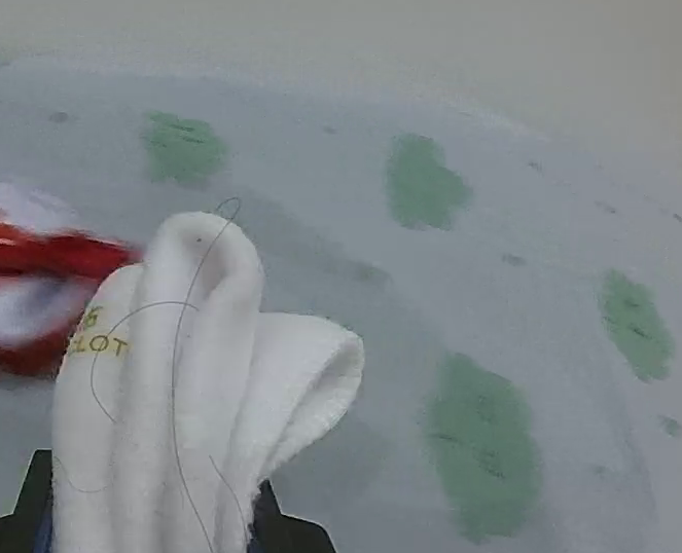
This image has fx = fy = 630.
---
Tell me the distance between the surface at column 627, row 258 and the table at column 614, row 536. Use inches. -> It comes to 5.9 in.
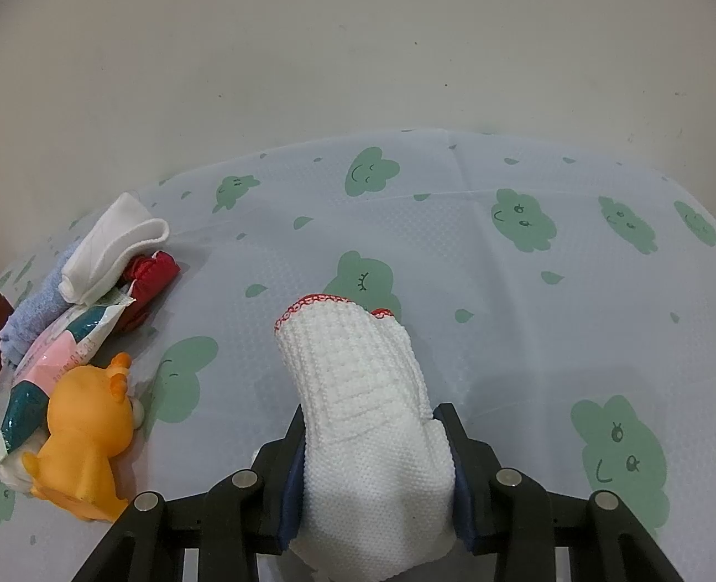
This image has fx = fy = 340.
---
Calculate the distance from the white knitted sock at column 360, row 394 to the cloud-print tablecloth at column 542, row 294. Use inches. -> Approximately 4.0 in.
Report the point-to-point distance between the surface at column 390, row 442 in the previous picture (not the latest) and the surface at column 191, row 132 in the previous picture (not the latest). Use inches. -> The distance is about 6.8 in.
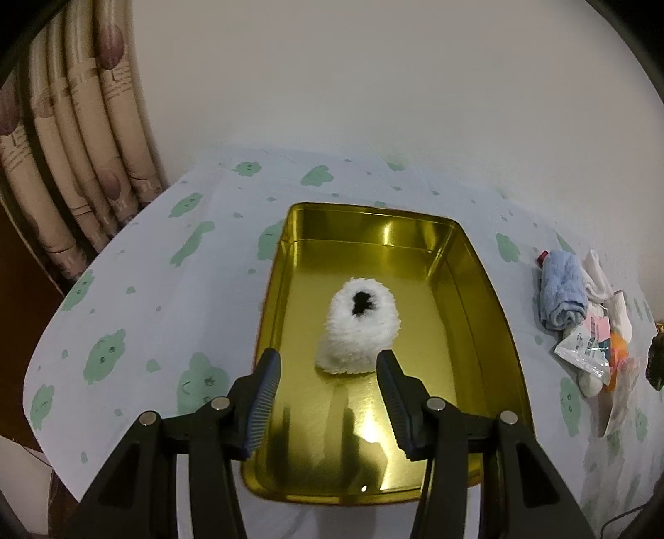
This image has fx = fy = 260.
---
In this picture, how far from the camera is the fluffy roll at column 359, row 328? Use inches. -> I'd say 5.5 in.
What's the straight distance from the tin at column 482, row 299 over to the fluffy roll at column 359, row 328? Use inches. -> Looks like 4.4 in.
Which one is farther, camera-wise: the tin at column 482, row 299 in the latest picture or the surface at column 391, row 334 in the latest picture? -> The tin at column 482, row 299 in the latest picture, it's more distant.
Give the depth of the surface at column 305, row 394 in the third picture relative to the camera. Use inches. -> Roughly 6.1 in.
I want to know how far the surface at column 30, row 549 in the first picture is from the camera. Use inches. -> Looks like 3.0 in.
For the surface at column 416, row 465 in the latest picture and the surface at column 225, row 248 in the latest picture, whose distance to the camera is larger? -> That's the surface at column 225, row 248 in the latest picture.
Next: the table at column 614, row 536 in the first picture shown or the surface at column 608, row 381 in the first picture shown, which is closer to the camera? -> The table at column 614, row 536 in the first picture shown, it seems.
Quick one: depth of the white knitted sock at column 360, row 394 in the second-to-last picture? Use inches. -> It's 3.6 in away.
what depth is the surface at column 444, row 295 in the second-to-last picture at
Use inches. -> Roughly 5.9 in.
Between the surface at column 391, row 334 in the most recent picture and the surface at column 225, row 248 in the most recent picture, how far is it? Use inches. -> I get 7.1 in.
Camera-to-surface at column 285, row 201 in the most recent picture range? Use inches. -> It's 11.7 in away.
